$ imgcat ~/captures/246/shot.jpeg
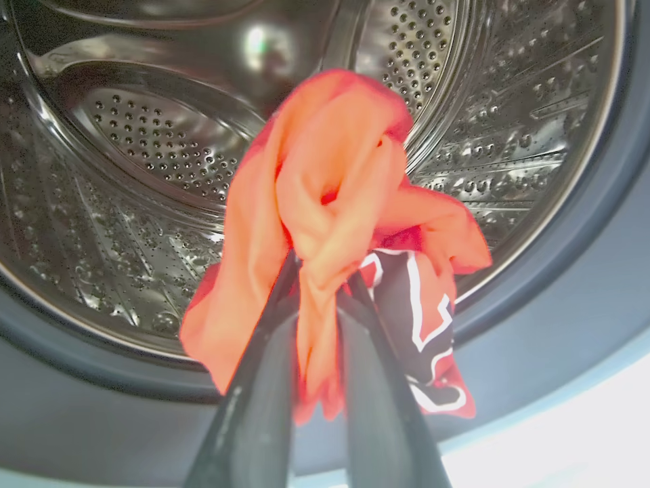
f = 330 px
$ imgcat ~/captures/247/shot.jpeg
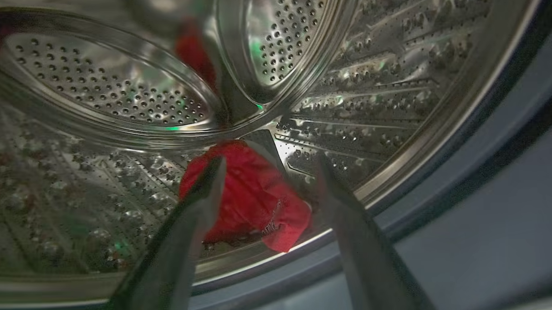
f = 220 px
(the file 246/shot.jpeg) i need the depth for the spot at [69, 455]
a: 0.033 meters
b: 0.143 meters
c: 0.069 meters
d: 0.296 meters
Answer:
b
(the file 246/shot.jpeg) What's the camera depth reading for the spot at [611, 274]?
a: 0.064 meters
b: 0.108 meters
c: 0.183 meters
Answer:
c
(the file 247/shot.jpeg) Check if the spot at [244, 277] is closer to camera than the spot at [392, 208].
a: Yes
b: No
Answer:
b
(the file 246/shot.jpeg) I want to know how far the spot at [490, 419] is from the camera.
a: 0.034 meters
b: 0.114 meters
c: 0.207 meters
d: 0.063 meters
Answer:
c
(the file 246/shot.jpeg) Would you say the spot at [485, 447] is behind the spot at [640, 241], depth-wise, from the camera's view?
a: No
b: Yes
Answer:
b
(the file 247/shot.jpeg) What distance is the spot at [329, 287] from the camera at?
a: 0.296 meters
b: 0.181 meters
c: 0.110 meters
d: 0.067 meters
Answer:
b
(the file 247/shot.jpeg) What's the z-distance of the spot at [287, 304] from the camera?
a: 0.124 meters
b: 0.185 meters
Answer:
b
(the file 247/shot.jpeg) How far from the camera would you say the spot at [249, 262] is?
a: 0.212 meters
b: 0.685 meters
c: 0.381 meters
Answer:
a
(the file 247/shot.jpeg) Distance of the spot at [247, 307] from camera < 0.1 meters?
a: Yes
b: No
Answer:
b
